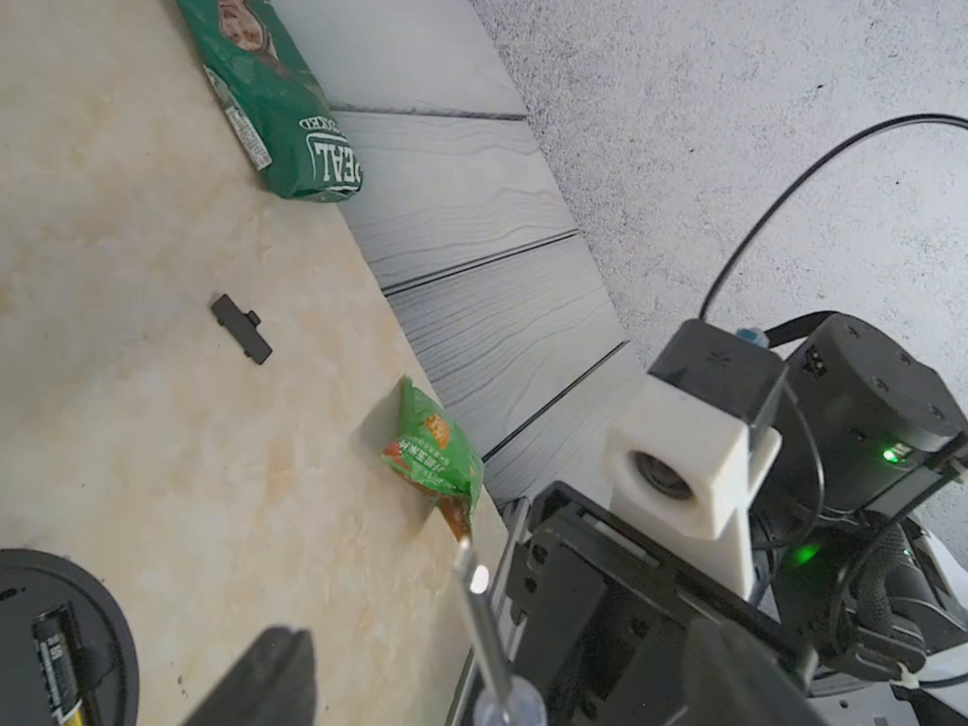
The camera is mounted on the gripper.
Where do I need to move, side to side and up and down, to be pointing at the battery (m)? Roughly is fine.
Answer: left by 0.17, then down by 0.15
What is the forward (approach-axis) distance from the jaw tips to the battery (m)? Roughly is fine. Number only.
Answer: 0.10
